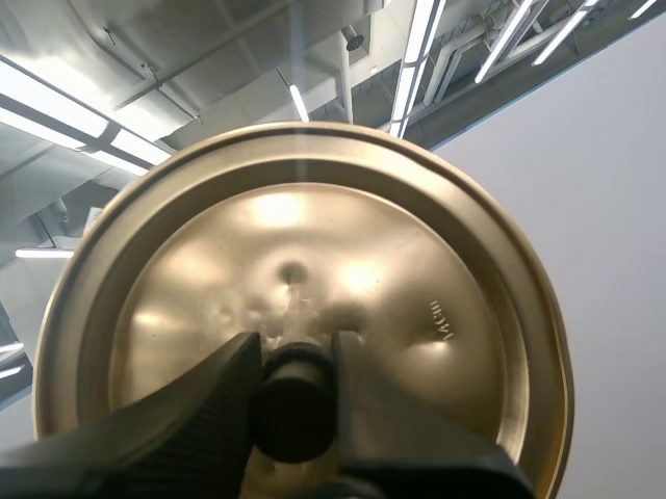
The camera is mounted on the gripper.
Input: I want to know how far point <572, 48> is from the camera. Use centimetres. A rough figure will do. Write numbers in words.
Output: Three hundred sixty-seven centimetres
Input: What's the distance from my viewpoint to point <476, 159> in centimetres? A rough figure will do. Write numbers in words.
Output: Forty-eight centimetres
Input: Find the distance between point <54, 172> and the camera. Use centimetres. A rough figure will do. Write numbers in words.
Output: Two hundred fifty-six centimetres
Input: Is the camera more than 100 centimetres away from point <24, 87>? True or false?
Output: True
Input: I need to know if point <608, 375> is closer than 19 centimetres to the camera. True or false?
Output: False
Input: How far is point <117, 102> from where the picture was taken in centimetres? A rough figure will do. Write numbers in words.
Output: Two hundred thirty-two centimetres
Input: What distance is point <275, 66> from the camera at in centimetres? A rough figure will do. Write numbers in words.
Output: Two hundred fifty-six centimetres
